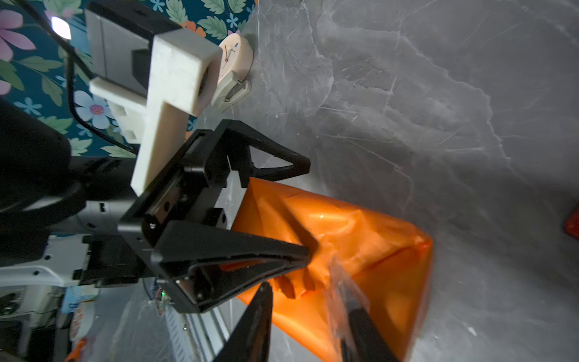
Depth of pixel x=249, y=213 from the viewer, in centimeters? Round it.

16

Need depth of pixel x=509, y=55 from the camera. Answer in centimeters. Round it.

20

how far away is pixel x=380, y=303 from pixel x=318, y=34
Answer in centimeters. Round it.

41

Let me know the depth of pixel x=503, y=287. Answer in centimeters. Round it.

16

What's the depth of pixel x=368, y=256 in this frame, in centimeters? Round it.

12

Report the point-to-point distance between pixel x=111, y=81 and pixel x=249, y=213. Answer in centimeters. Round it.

11

